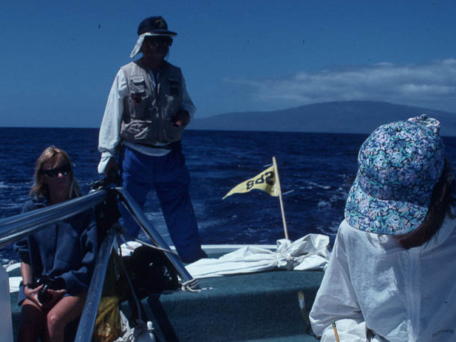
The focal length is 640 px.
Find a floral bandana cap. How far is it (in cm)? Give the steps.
Pixel: (397, 176)
Edge pixels: (369, 231), (428, 116)
Span in the image = sqrt((428 - 369)^2 + (231 - 116)^2) = 129 px
Physical span: about 30.0 cm
Depth = focal length * physical span / span in the image = 640 * 30.0 / 129 = 148.8 cm
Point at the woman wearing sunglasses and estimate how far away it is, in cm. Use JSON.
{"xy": [50, 281], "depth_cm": 233.1}
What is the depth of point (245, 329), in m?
2.488
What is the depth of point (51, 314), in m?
2.270
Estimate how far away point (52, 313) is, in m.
2.270
